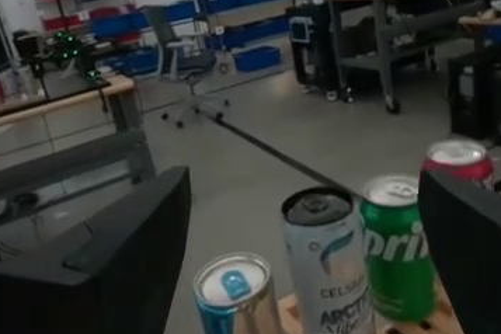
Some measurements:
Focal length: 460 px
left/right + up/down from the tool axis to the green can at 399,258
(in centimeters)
Right by 9.4 centimetres, down by 18.9 centimetres.
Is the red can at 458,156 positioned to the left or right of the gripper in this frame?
Right.
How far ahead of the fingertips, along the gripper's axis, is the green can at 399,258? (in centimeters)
22.1 centimetres.
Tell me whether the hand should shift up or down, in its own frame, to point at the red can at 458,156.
Down.
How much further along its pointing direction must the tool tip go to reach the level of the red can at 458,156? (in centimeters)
30.0 centimetres.
